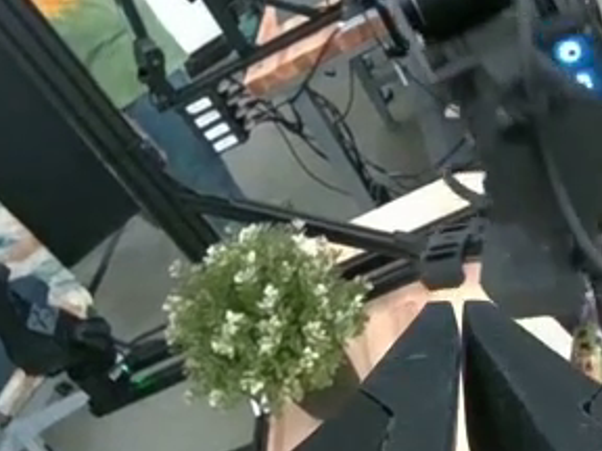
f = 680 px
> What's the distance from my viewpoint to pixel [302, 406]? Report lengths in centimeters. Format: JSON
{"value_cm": 71.4}
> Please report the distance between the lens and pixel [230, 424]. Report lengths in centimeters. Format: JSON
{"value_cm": 211.1}
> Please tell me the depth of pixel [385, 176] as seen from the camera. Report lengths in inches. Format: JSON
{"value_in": 101.3}
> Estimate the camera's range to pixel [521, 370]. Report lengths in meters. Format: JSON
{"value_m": 0.077}
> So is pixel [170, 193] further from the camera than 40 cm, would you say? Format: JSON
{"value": true}
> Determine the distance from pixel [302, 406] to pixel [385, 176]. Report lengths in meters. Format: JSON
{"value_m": 1.924}
